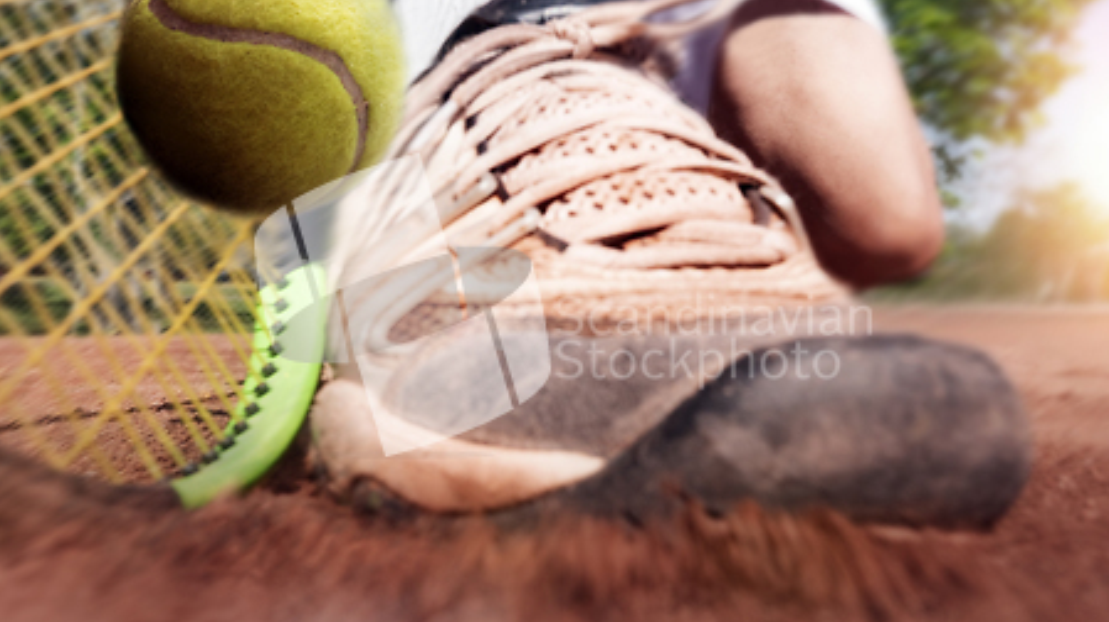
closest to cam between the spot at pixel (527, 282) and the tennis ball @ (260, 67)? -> the spot at pixel (527, 282)
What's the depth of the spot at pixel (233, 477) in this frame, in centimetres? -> 19.4 centimetres
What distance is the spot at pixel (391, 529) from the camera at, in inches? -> 7.0 inches
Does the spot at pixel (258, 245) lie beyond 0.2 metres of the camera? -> yep
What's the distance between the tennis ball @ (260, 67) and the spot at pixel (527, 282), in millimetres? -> 100 millimetres
